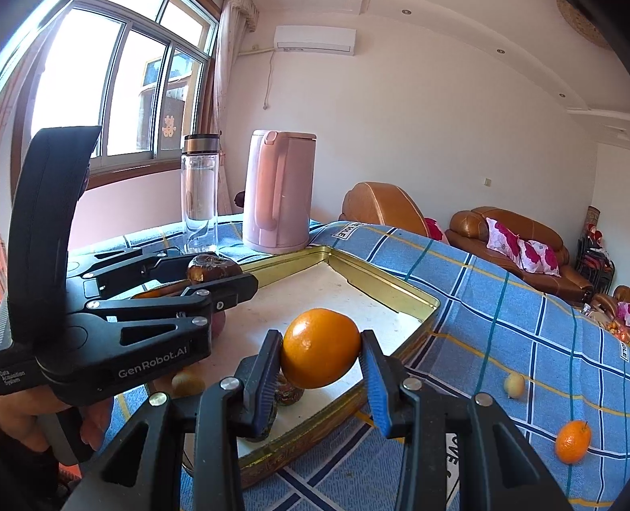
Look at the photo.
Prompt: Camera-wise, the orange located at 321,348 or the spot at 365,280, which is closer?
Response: the orange located at 321,348

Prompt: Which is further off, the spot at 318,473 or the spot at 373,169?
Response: the spot at 373,169

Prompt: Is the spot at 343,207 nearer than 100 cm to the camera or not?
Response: nope

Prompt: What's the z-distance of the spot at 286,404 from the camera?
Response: 16.2 cm

